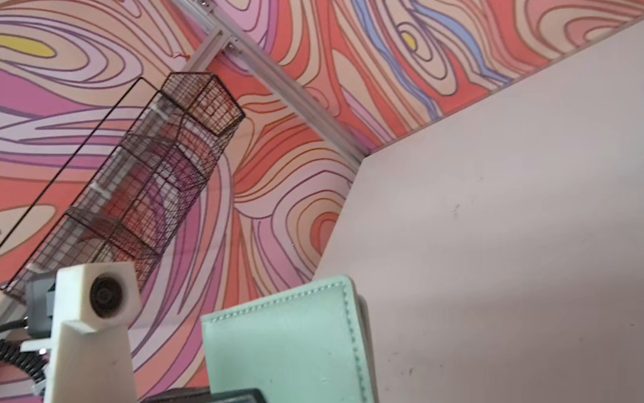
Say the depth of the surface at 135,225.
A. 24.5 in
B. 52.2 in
A. 24.5 in
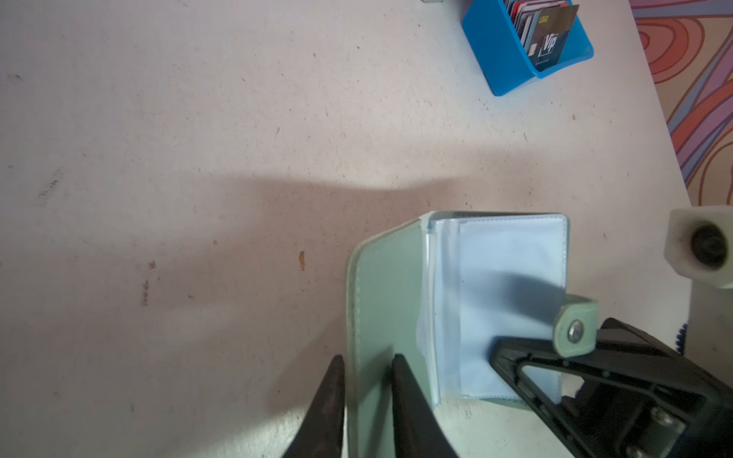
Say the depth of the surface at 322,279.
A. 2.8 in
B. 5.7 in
B. 5.7 in
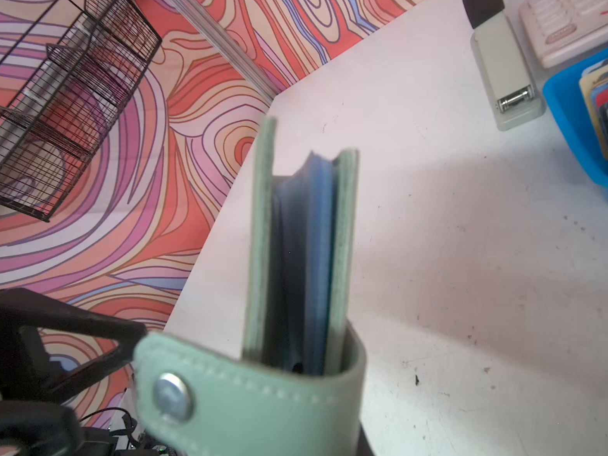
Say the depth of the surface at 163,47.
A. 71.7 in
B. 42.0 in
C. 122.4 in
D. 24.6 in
D. 24.6 in
